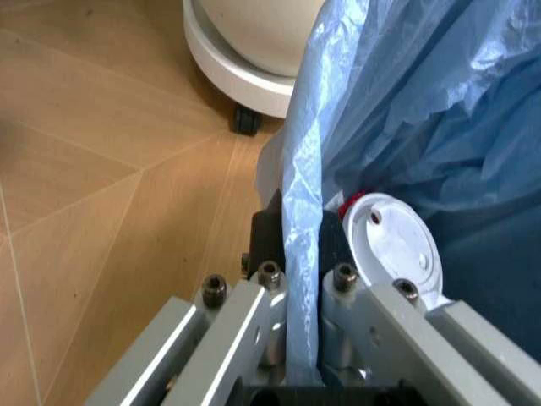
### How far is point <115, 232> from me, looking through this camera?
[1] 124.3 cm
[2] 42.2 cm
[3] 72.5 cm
[2] 42.2 cm

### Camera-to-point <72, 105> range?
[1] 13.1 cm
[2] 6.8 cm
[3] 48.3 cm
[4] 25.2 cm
[3] 48.3 cm

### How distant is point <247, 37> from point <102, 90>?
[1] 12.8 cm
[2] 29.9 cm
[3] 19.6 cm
[2] 29.9 cm

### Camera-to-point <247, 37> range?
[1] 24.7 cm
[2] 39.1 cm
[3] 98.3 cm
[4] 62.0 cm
[2] 39.1 cm

